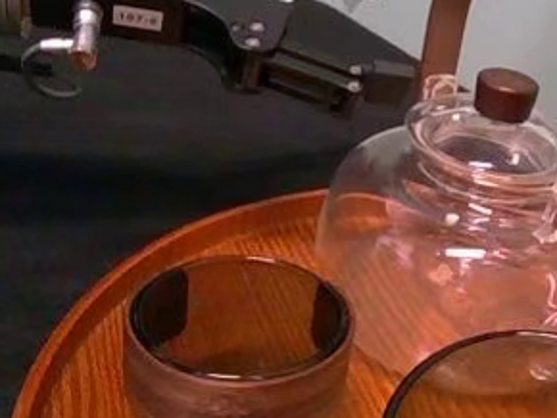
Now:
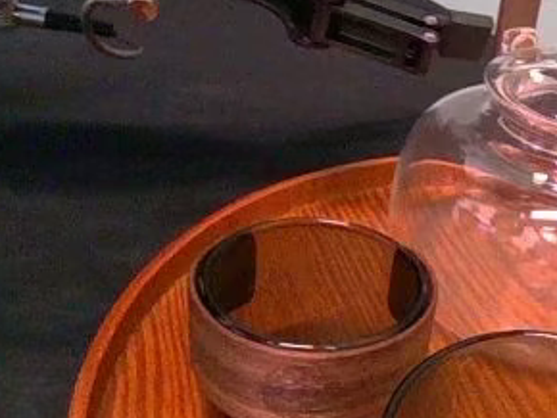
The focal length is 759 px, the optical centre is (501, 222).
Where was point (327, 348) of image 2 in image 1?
[252, 377]
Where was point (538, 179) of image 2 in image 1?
[451, 220]
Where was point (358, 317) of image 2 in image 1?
[281, 348]
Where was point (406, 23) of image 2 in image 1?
[332, 74]
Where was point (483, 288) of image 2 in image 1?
[404, 316]
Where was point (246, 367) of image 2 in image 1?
[177, 395]
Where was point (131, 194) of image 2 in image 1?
[66, 226]
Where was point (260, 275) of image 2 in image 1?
[191, 308]
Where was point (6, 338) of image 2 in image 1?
out of view
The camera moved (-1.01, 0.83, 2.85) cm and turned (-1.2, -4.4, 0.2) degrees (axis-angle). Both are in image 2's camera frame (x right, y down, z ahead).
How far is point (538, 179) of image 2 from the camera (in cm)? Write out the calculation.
Same point in image 1: (451, 220)
Lens distortion: small
With the camera's turn undone = (451, 220) rotated by (1.2, 4.4, -0.2) degrees = (509, 204)
Shift in x = 509 - 538 = -29 px
Pixels from centre = 509 - 501 = 8 px
Depth = (focal length × move right - pixels from centre × move ahead) / shift = (759 × (-1.01) - 8 × 2.85) / (-29) = (-766.59 - 22.8) / (-29) = -789.39 / (-29) = 27.2 cm
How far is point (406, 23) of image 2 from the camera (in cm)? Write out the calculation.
Same point in image 1: (332, 74)
Lens distortion: small
With the camera's turn undone = (332, 74) rotated by (1.2, 4.4, -0.2) degrees = (391, 60)
Shift in y = 60 - 23 = 37 px
Pixels from centre = 60 - 222 = -162 px
Depth = (focal length × move down - pixels from centre × move ahead) / shift = (759 × 0.83 - (-162) × 2.85) / 37 = (629.97 - (-461.7)) / 37 = 1091.67 / 37 = 29.5 cm
